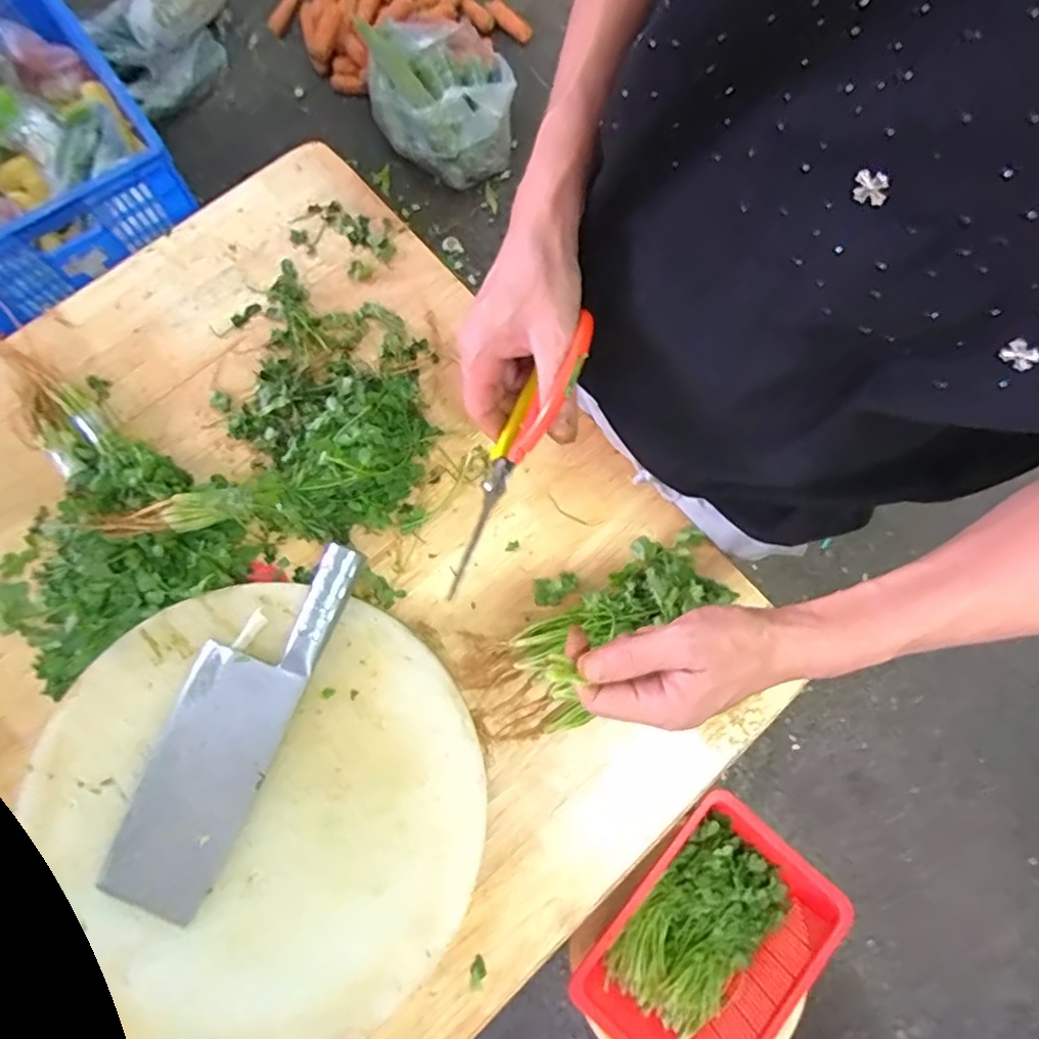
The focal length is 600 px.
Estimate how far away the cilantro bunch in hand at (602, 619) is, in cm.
55.5
